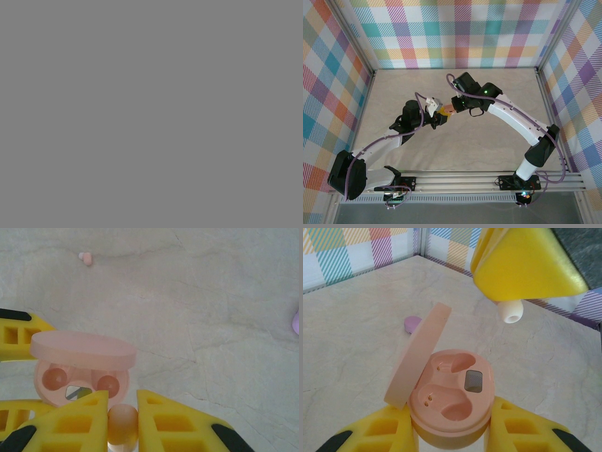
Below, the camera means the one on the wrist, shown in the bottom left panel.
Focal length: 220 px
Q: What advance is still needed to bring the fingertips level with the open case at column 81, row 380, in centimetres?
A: 3.5 centimetres.
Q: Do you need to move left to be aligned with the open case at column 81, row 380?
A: Yes.
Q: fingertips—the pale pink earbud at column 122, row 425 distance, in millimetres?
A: 11 millimetres.
